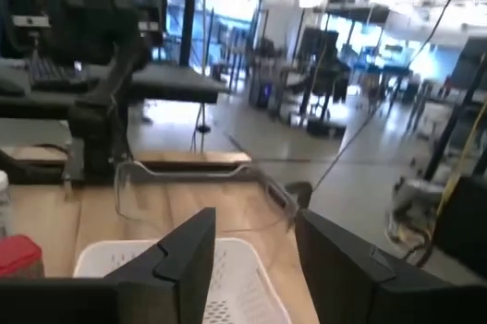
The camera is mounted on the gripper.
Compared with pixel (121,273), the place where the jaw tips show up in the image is higher.
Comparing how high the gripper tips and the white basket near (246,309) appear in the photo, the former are higher.
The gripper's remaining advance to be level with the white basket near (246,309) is 18 cm.
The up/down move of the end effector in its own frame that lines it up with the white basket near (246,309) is 23 cm down.
